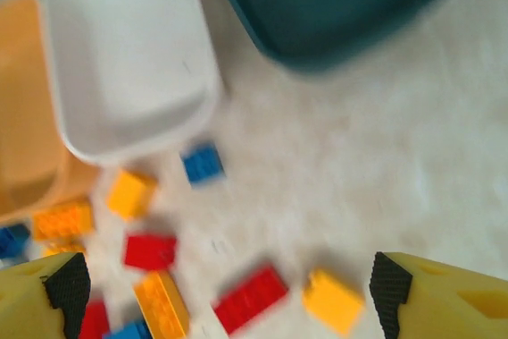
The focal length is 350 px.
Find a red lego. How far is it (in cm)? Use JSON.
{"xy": [262, 289], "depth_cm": 29.7}
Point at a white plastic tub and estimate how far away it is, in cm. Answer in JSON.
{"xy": [136, 80], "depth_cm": 39.0}
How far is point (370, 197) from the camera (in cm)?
30.0
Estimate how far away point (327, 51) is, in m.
0.327
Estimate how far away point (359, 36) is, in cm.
32.0
